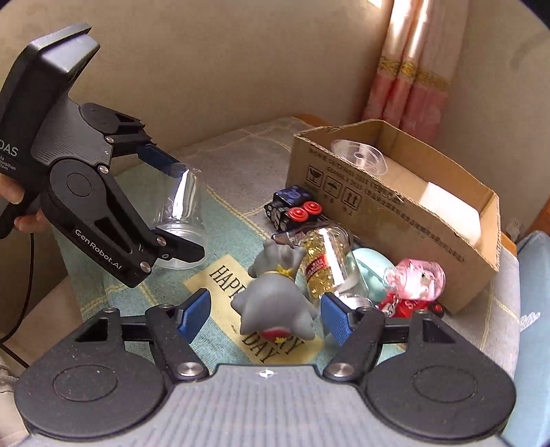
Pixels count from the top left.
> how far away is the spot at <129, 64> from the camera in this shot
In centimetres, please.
Roughly 25.1 cm.
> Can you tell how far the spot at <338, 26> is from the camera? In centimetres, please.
Roughly 41.4 cm.
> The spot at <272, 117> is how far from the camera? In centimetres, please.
Roughly 47.2 cm.
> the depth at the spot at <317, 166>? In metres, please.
Roughly 0.249 m.
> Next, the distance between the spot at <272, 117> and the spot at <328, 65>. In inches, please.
Roughly 7.9 in.
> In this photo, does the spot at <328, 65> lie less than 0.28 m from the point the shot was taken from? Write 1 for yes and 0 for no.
0
